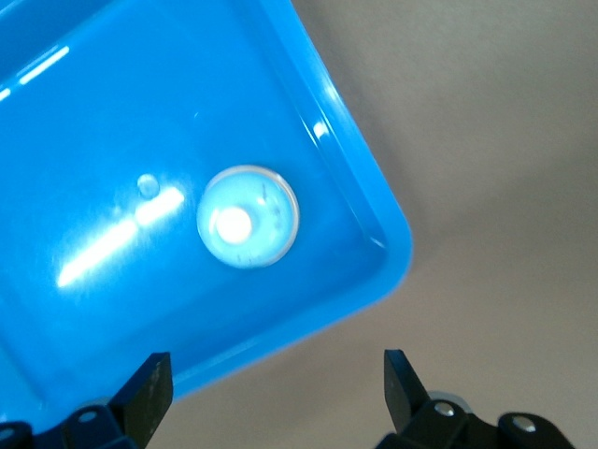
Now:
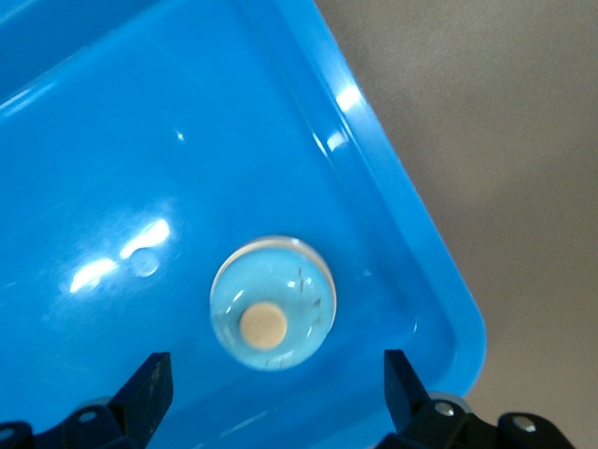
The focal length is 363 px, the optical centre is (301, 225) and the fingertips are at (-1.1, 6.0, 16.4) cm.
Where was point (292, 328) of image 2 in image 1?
[259, 230]
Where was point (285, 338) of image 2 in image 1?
[252, 236]
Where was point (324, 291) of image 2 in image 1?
[284, 203]
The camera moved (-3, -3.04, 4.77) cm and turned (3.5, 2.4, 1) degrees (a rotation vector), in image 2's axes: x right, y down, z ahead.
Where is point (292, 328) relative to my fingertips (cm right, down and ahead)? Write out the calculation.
Match in image 1: (259, 230)
Lens distortion: small
Corrected for the turn = (259, 230) rotated by (-3.5, -2.4, -1) degrees = (244, 253)
Parallax in y = 253 − 328 = -75 px
Pixels from centre = 253 − 225 = 28 px
Depth = (focal length × move down − pixels from centre × move ahead) ÷ parallax = (363 × (-3.04) − 28 × 4.77) ÷ (-75) = (-1103.52 − 133.56) ÷ (-75) = -1237.08 ÷ (-75) = 16.5 cm
Right of the camera = (x − centre x) × depth ÷ focal length = (292 − 301) × 16.5 ÷ 363 = -0.4 cm
Down from the camera = (y − centre y) × depth ÷ focal length = (328 − 225) × 16.5 ÷ 363 = 4.7 cm
Offset = (right, down, depth) − fingertips = (-0.4, 4.7, 16.5) − (-1.1, 6.0, 16.4) = (0.7, -1.3, 0.1) cm
Would closing now pinch that exact spot? maybe
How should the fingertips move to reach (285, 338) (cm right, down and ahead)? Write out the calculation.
Match in image 1: (252, 236)
Lens distortion: small
Corrected for the turn = (252, 236) rotated by (-3.5, -2.4, -1) degrees = (237, 259)
Parallax in y = 259 − 338 = -79 px
Pixels from centre = 259 − 225 = 34 px
Depth = (focal length × move down − pixels from centre × move ahead) ÷ parallax = (363 × (-3.04) − 34 × 4.77) ÷ (-79) = (-1103.52 − 162.18) ÷ (-79) = -1265.7 ÷ (-79) = 16.0 cm
Right of the camera = (x − centre x) × depth ÷ focal length = (285 − 301) × 16.0 ÷ 363 = -0.7 cm
Down from the camera = (y − centre y) × depth ÷ focal length = (338 − 225) × 16.0 ÷ 363 = 5.0 cm
Offset = (right, down, depth) − fingertips = (-0.7, 5.0, 16.0) − (-1.1, 6.0, 16.4) = (0.4, -1.0, -0.4) cm
Would closing now pinch that exact spot? maybe
